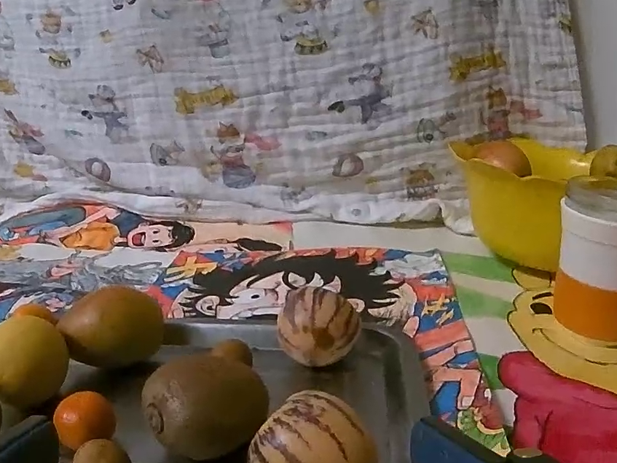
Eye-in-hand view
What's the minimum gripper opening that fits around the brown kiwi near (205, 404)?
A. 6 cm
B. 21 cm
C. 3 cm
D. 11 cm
A.
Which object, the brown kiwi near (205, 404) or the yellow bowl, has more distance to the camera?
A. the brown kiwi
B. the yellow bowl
B.
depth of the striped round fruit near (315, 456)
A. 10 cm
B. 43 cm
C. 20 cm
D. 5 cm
C.
